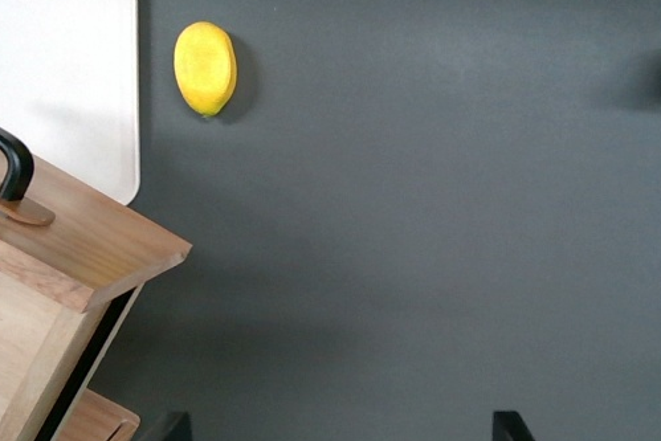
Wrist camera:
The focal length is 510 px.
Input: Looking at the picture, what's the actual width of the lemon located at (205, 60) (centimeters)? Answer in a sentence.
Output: The real-world width of the lemon located at (205, 60) is close to 5.7 cm.
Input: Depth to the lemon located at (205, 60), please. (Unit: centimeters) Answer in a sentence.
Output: The estimated depth of the lemon located at (205, 60) from the camera is 47.3 cm.
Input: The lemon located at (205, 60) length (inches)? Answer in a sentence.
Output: In the real world, the longest dimension of the lemon located at (205, 60) is about 3.4 in.
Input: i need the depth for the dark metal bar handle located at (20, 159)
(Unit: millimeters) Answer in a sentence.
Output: In camera coordinates, the dark metal bar handle located at (20, 159) has a depth of 272 mm.
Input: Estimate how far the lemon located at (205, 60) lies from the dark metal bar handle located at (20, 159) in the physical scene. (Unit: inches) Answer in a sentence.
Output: The actual distance between the dark metal bar handle located at (20, 159) and the lemon located at (205, 60) is close to 9.5 in.
